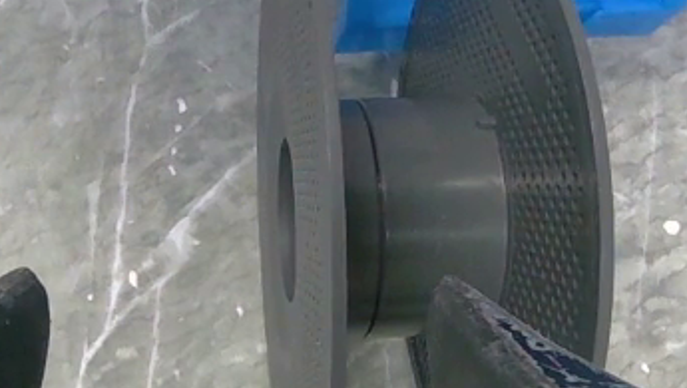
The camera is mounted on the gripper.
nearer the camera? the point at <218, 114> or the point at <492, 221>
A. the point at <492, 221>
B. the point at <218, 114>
A.

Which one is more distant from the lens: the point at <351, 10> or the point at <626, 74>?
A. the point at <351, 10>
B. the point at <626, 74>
B.

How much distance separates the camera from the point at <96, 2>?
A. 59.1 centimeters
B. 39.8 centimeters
B.

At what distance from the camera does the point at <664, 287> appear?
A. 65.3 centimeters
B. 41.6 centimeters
B.

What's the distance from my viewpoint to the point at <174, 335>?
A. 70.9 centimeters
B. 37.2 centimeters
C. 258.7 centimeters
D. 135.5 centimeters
B.

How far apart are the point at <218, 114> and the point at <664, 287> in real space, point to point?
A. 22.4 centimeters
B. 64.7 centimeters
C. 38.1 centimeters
A.

